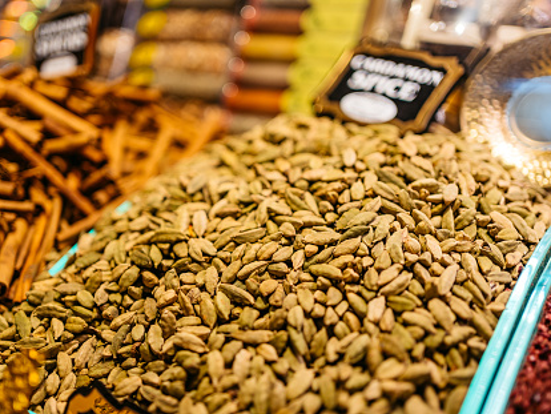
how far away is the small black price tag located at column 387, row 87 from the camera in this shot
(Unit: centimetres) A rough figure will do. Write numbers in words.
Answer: thirty-five centimetres
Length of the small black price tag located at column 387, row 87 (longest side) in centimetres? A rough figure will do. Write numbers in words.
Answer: nine centimetres
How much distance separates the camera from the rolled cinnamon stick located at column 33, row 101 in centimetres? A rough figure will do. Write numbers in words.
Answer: thirty-seven centimetres
